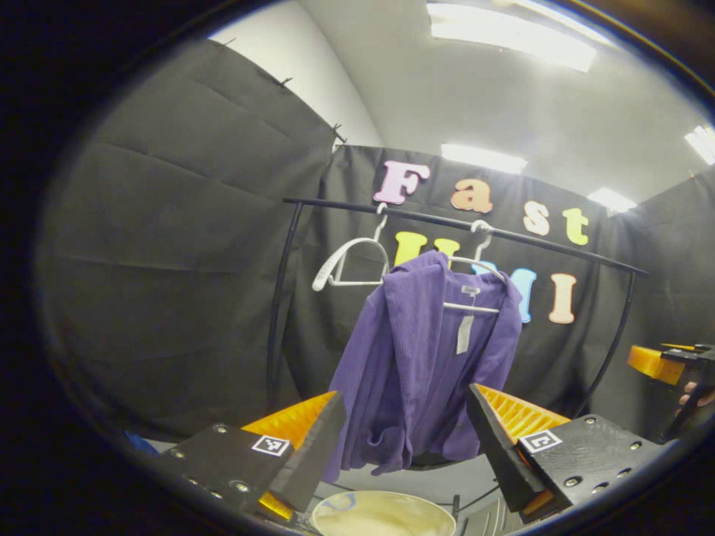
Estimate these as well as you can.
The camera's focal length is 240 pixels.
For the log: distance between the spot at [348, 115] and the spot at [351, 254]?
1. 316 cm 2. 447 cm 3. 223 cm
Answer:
3. 223 cm
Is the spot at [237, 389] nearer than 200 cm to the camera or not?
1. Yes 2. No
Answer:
1. Yes
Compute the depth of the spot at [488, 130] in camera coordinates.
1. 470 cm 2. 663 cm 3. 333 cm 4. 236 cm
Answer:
4. 236 cm
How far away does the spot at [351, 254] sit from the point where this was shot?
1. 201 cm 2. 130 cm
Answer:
2. 130 cm
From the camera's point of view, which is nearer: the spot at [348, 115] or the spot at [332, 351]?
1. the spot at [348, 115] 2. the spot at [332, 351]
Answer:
2. the spot at [332, 351]
